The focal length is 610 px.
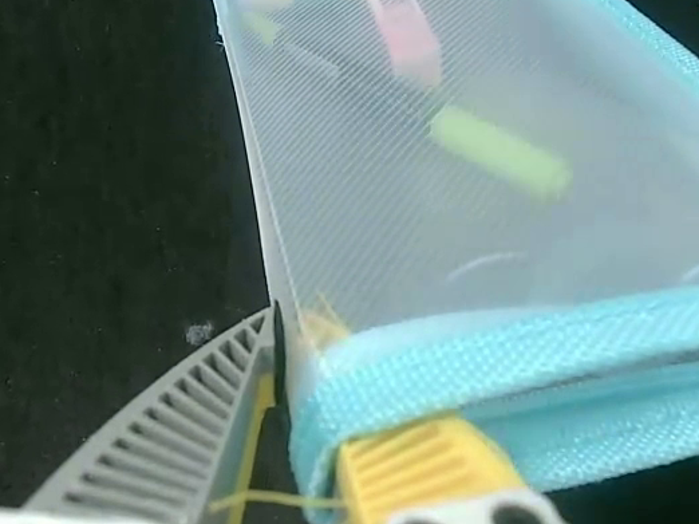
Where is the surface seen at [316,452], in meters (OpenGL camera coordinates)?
(-0.005, -0.030, -0.097)

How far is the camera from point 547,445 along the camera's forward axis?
116 mm

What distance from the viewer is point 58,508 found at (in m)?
0.079

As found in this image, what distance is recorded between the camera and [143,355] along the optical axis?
0.765ft

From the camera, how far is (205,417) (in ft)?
0.324

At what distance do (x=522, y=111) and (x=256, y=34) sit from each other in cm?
10.5

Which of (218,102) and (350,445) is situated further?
(218,102)

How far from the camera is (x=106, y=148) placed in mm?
237

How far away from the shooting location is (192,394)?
106 mm

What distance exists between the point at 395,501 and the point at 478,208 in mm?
125

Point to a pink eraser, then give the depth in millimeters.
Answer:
(403,36), 231 millimeters

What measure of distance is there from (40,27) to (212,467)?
0.722 ft

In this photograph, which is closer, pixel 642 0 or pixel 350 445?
pixel 350 445

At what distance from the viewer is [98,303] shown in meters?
0.234

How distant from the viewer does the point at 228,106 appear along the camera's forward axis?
237mm

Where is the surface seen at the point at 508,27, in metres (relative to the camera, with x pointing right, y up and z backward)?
(0.060, 0.088, -0.228)

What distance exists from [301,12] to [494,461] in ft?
0.649
